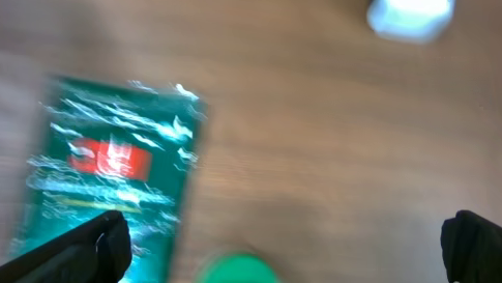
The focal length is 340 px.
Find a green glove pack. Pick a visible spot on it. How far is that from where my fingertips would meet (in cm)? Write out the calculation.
Where the fingertips would meet: pixel (288, 228), depth: about 9.5 cm
Green glove pack: pixel (112, 164), depth: about 31.9 cm
Forward = object depth - fingertip depth = 31.9 - 9.5 = 22.4 cm
Right of the fingertips: about -17.0 cm
Down from the fingertips: about 1.8 cm
Straight-line distance = sqrt(forward^2 + right^2 + down^2) = sqrt(22.4^2 + (-17.0)^2 + 1.8^2) = 28.2 cm
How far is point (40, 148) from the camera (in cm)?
31.5
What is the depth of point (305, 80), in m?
0.407
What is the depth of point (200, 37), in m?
0.392
